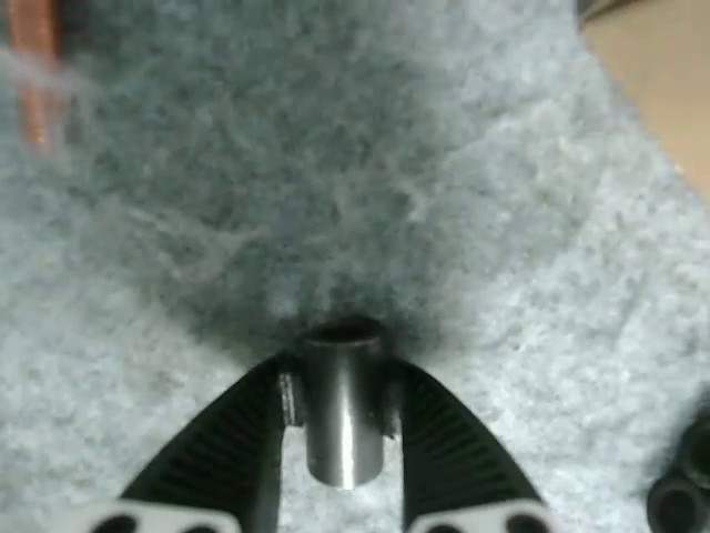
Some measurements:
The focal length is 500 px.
The dark sleeve at (343, 404) appears at a camera distance of 11.0 cm.
The spot at pixel (61, 320) is at a depth of 11.0 cm.
Of the spot at pixel (475, 511) and the spot at pixel (544, 180), the camera is farther from the spot at pixel (544, 180).
A string stretched from the dark sleeve at (343, 404) to the spot at pixel (567, 372) would measure 5.7 cm.
